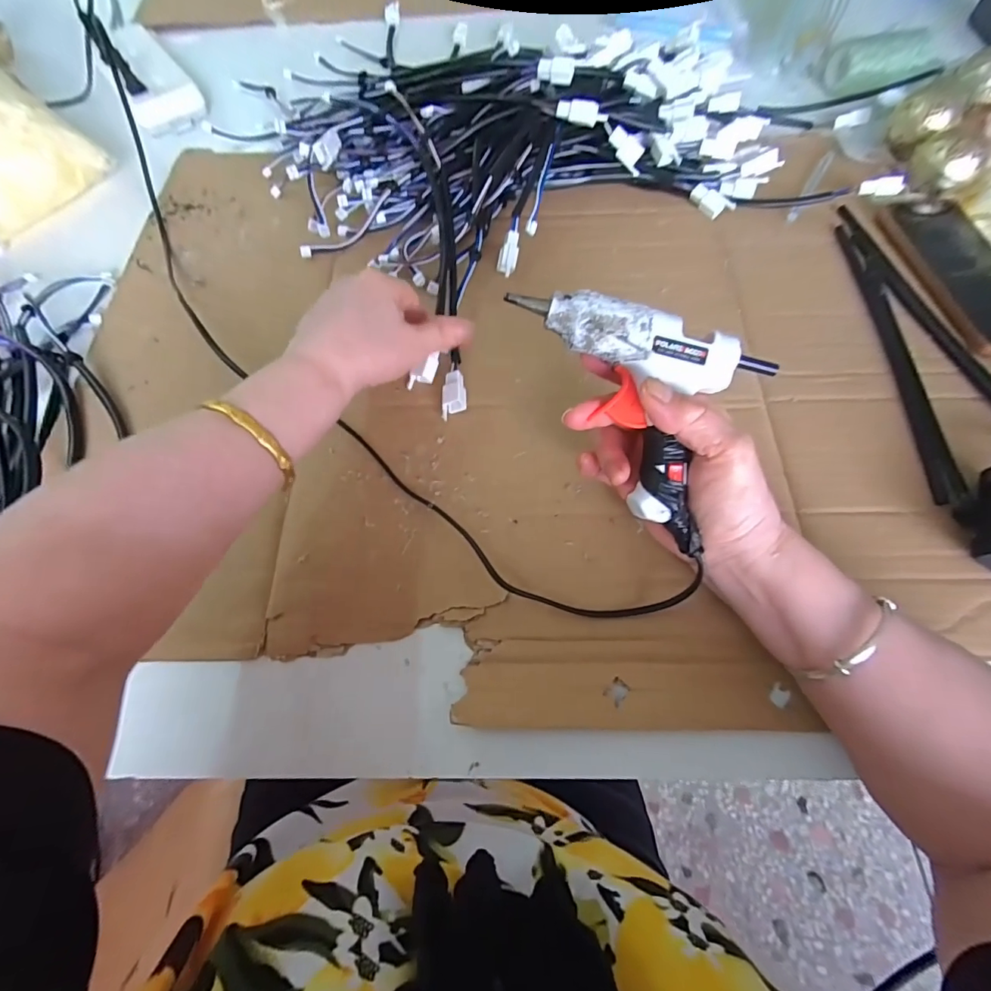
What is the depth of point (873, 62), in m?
0.498
